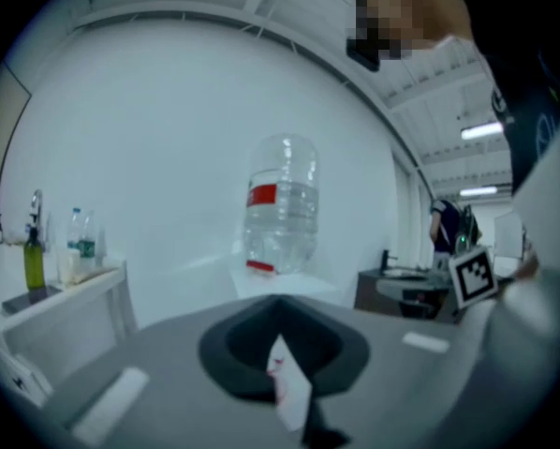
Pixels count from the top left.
| greater camera distance (pixel [251, 261], pixel [363, 266]) | pixel [363, 266] |
| depth at pixel [345, 229] | 0.947 metres |
| pixel [258, 244] camera depth | 0.401 metres |
| pixel [241, 124] distance to camera | 0.619 metres |
| real distance pixel [241, 124] to pixel [251, 261] | 0.669 metres |
| pixel [208, 174] or pixel [302, 235] nearer camera | pixel [302, 235] |
